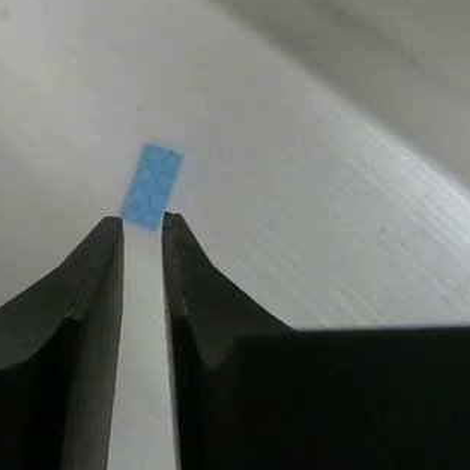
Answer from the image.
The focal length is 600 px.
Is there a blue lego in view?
Yes

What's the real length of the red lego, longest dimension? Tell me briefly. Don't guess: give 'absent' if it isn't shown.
absent

